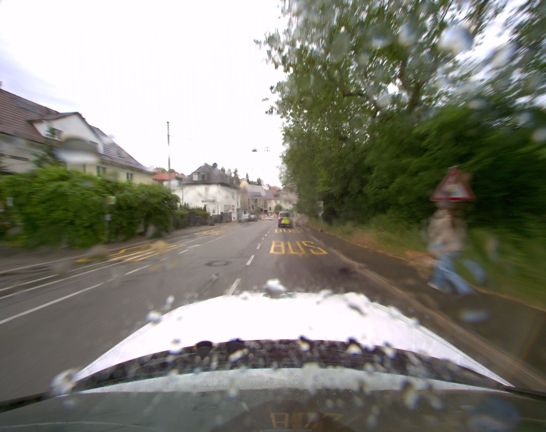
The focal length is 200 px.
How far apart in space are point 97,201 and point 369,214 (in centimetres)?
1540

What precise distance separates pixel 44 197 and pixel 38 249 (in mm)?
2314

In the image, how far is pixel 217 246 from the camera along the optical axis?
1024cm

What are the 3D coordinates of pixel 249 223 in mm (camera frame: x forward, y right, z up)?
(34538, -4531, -1458)

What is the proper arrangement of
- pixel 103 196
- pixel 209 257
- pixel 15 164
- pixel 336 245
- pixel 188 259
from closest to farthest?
pixel 188 259, pixel 209 257, pixel 336 245, pixel 103 196, pixel 15 164

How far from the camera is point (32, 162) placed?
14.3m

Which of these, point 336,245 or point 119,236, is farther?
point 119,236

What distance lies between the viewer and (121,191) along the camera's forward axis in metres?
12.1

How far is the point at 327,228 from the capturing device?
53.9 ft

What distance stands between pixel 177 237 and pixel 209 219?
14.8 meters

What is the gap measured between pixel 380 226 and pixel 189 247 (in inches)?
363

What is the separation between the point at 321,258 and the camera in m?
7.31

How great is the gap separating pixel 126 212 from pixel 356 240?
13.6 m

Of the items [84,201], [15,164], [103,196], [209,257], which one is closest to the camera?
[209,257]

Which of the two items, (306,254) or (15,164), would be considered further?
(15,164)

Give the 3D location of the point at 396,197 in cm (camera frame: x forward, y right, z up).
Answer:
(910, 532, 75)

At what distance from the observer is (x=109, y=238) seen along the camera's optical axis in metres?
11.4

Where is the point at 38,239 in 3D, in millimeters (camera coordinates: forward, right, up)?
(9645, -11266, -1152)

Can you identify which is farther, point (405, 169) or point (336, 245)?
point (336, 245)

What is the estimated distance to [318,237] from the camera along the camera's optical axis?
1266cm

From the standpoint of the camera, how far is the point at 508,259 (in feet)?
14.2

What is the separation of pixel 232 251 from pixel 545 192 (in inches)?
421

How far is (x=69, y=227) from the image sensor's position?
968 cm
